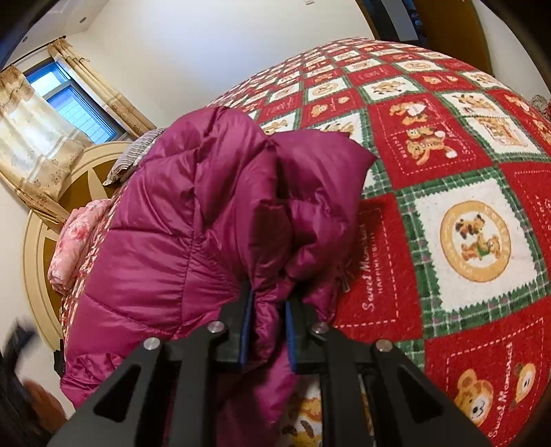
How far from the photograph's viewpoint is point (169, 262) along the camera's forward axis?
107 millimetres

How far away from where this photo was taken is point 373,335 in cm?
8.8

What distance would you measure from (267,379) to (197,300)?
2.11 inches

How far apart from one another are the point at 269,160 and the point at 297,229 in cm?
3.4

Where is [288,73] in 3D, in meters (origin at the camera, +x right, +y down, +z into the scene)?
(0.062, -0.522, 0.537)

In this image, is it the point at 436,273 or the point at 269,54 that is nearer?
the point at 436,273

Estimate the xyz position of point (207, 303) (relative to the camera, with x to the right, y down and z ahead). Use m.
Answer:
(-0.032, 0.036, 0.104)

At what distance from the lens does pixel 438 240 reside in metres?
0.09

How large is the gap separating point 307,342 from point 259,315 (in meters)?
0.03

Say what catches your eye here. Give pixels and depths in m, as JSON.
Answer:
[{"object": "magenta puffer jacket", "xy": [192, 213], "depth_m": 0.111}]

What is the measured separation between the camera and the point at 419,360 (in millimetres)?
67

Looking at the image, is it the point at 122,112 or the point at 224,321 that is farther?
the point at 122,112

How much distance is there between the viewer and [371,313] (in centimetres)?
9.4

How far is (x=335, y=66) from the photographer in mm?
371

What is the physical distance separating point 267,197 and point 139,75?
2.55 meters

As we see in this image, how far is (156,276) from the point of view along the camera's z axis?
10.5 centimetres

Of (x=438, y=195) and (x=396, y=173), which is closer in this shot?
(x=438, y=195)

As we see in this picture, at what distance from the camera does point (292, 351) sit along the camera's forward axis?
0.07m
